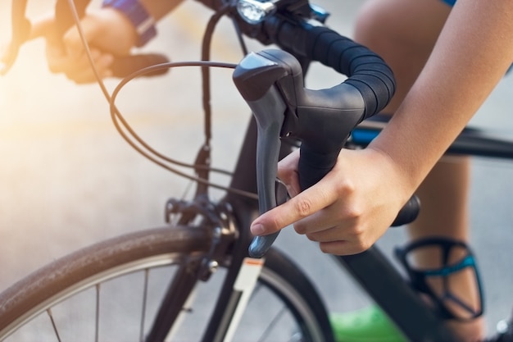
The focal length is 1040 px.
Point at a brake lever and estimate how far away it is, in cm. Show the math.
Position in the image: (293, 120)
Edge pixels: (261, 256), (292, 56)
Apparent size = √((292 − 261)² + (256 − 56)²) = 202 px
True size ≈ 16.0 cm
Depth = focal length × true size / apparent size = 1040 × 16.0 / 202 = 82.4 cm
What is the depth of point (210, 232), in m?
1.130
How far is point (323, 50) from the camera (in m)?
0.974
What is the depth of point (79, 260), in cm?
104.7
